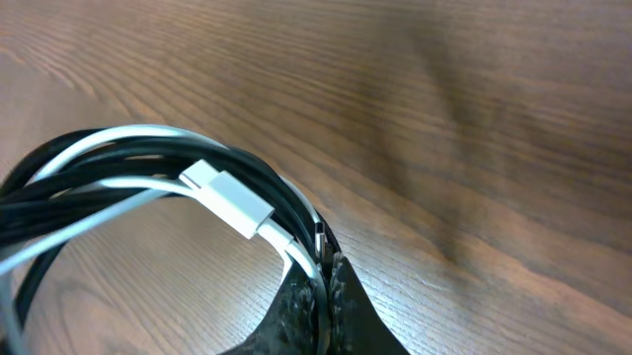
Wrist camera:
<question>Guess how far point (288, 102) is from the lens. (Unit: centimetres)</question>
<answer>26.7 centimetres</answer>
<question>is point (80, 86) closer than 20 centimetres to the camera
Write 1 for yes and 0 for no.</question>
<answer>0</answer>
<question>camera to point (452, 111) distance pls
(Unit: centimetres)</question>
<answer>21.0 centimetres</answer>
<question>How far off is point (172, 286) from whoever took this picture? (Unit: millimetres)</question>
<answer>289 millimetres</answer>
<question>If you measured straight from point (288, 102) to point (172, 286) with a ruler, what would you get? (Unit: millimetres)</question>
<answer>195 millimetres</answer>
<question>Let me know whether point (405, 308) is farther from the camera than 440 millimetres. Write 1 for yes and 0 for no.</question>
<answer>0</answer>
